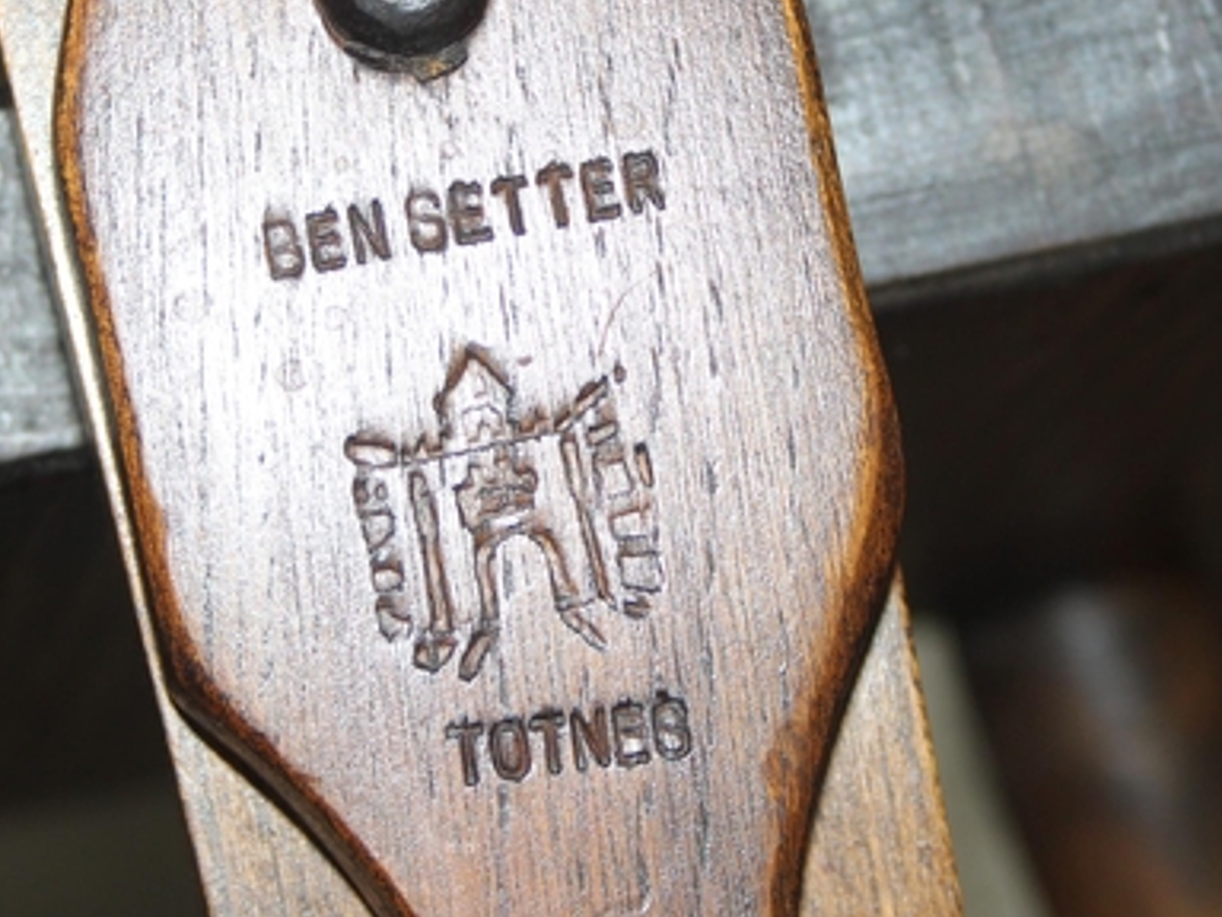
The z-distance from the camera to the carved figure stamp is 20 centimetres.
The nearer to the camera, of the spot at pixel (x=466, y=374) and the spot at pixel (x=927, y=160), is the spot at pixel (x=466, y=374).
The camera sees the spot at pixel (x=278, y=284) at a depth of 20 centimetres.
The depth of the spot at pixel (x=272, y=647) is 20 centimetres.
The distance of the spot at pixel (x=272, y=647) from the spot at pixel (x=278, y=284) is about 2 centimetres.
